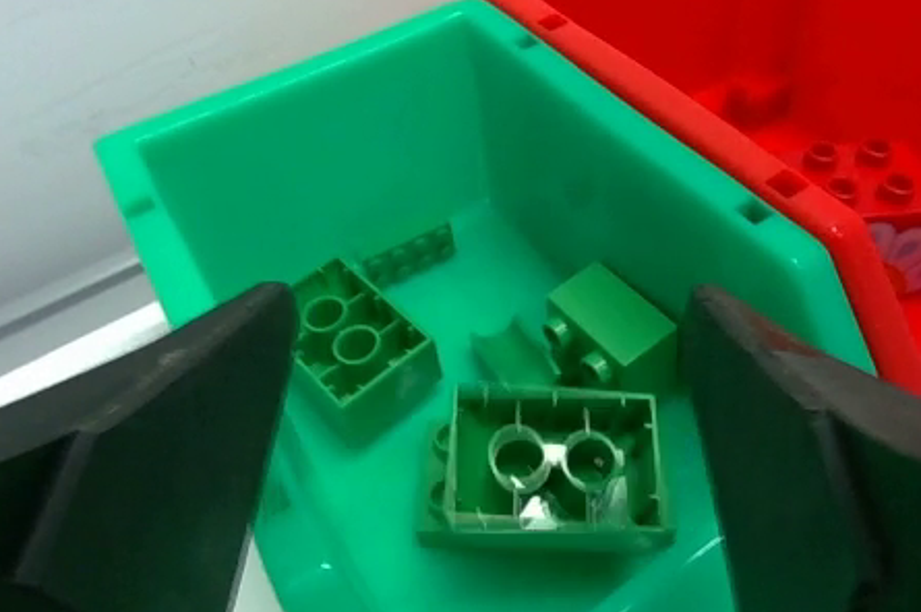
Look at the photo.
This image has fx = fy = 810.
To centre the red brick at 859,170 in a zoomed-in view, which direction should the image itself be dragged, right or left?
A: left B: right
A
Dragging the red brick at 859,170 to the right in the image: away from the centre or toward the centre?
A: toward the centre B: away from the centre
B
